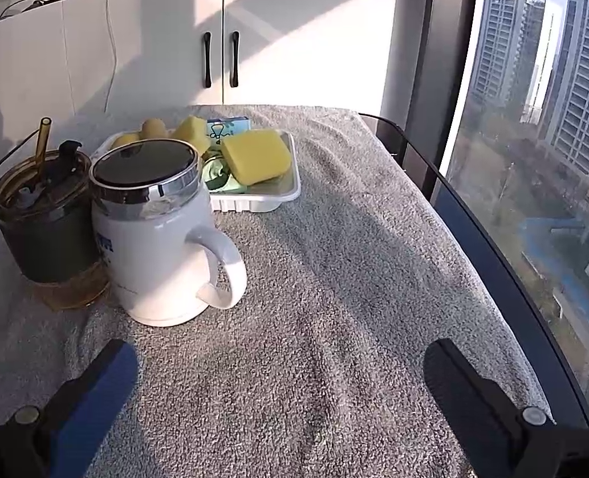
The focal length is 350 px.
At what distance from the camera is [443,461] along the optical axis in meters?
0.177

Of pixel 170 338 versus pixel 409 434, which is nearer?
pixel 409 434

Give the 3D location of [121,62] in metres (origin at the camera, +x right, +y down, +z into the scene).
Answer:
(-0.391, -0.408, 0.656)

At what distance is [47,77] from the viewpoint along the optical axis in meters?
0.632

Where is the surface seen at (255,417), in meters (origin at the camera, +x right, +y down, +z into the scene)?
(-0.024, 0.113, 0.201)

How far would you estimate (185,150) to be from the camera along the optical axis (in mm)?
221

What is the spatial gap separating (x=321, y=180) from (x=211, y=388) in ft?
0.995

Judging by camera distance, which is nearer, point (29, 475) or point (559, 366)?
point (29, 475)

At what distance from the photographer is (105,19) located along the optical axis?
58.4cm

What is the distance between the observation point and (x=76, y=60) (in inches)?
24.64

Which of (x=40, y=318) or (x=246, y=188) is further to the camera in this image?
(x=246, y=188)

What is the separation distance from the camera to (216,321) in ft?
0.839

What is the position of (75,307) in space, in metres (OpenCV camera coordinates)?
(-0.184, 0.058, 0.249)

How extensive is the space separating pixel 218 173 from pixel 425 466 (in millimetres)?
351

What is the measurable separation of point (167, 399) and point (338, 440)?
0.114 m

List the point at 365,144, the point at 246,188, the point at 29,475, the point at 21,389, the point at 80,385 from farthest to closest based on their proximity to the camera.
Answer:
the point at 365,144
the point at 246,188
the point at 21,389
the point at 80,385
the point at 29,475

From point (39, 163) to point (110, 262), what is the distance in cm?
9.8

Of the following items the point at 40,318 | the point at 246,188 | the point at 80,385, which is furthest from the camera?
the point at 246,188

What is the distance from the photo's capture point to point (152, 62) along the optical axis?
671 mm

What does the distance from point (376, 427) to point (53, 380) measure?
0.757ft

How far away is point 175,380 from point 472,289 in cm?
27.2

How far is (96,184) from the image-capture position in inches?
7.27

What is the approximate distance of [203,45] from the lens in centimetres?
66.6
